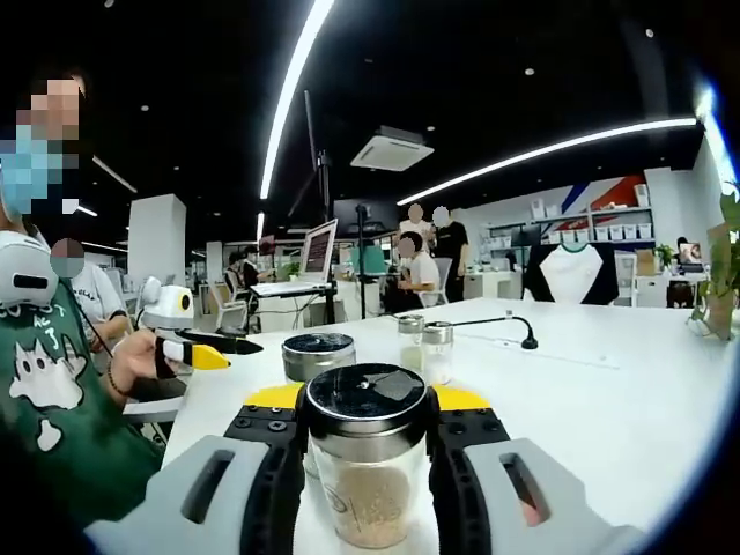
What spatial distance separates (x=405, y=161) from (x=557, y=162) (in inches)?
120.40

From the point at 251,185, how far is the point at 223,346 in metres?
4.433

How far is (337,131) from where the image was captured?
2.684 metres

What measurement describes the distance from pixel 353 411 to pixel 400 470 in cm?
3.7

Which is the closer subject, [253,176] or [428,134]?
[428,134]

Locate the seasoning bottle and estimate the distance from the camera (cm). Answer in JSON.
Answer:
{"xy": [368, 468], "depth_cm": 7.4}

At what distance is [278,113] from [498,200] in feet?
15.852

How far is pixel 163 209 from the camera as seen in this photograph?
264.8cm

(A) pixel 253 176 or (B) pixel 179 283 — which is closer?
(B) pixel 179 283

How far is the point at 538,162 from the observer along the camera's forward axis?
3.333 meters

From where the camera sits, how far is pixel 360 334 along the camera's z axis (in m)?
0.631

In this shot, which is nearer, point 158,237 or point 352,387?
point 352,387

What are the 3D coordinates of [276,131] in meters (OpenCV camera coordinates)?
(-0.966, -1.568, 2.157)

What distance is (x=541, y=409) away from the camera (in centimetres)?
20.0

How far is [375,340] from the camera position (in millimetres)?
573

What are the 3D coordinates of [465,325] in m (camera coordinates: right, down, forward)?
(0.279, 0.137, 0.647)

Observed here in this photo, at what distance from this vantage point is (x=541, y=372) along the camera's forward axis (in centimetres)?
28.8

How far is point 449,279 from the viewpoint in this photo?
2544 millimetres
